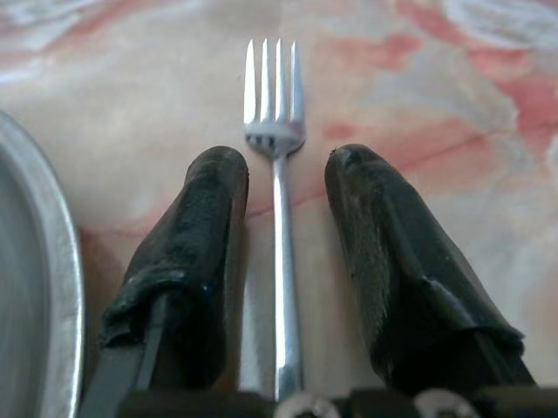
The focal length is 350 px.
From the camera, how far is the fork at (277,173)? Give it in inches.

4.7 inches

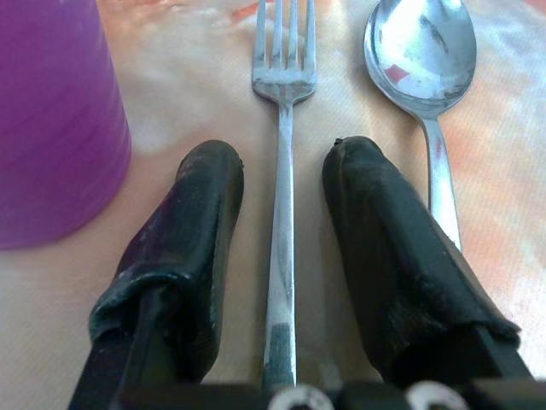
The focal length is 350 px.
From the camera, how far is the silver metal fork at (281,171)? Give it in inches.

4.2 inches

